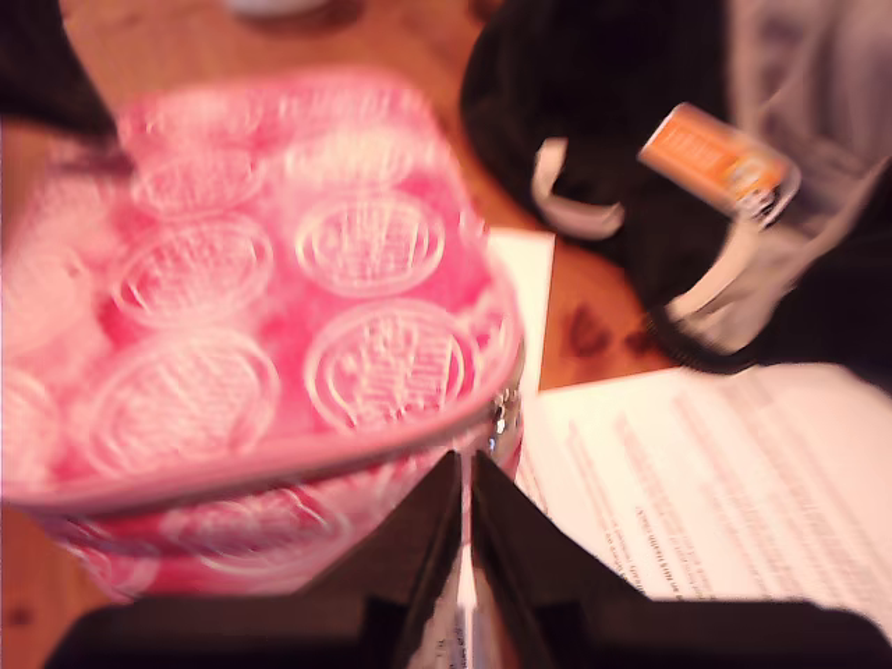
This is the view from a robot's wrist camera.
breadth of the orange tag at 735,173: 5 cm
